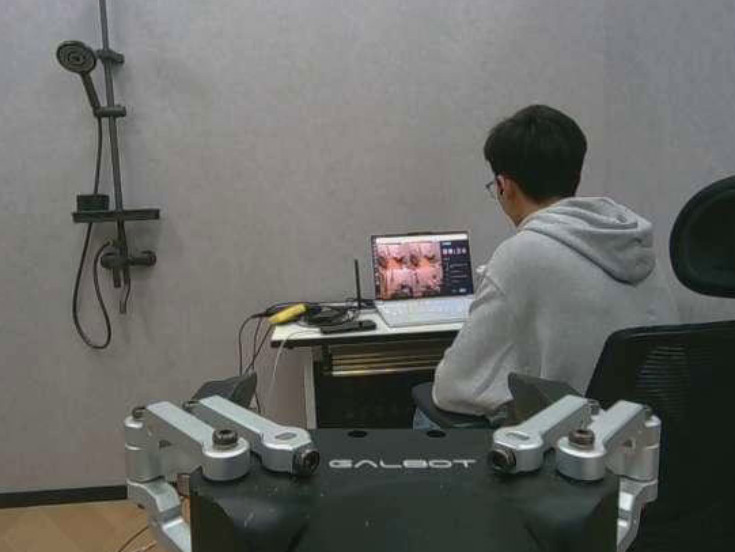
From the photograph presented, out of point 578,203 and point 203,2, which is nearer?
point 578,203

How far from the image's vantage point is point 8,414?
196.8 centimetres

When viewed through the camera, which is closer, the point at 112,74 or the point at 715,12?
the point at 715,12

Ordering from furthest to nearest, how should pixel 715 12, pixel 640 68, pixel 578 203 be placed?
pixel 640 68, pixel 715 12, pixel 578 203

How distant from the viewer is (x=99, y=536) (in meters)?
1.824

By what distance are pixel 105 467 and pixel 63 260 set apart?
79.9 centimetres

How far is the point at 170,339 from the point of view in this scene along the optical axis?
197.3cm

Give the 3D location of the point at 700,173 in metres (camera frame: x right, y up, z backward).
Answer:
(0.935, 0.289, -1.494)

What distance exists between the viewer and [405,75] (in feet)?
6.235

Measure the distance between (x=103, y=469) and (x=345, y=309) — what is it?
115.7 centimetres

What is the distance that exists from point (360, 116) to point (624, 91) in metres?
0.913

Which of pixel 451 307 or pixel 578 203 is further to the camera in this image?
pixel 451 307

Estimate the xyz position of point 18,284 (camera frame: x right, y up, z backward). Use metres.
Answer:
(-1.267, -0.032, -1.906)

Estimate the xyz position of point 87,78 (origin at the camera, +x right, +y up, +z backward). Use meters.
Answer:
(-0.918, 0.650, -1.710)

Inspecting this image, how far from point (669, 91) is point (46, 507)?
8.529ft

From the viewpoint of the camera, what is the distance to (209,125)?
6.162ft

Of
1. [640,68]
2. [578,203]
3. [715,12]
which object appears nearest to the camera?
[578,203]

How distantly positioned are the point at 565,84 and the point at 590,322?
134.9 centimetres

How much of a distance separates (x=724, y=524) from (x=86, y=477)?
6.686 feet

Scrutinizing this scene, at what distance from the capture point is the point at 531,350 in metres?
0.926

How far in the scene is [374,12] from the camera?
1.863m

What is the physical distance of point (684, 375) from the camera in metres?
0.712

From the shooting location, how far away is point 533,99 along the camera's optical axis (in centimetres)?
192.4
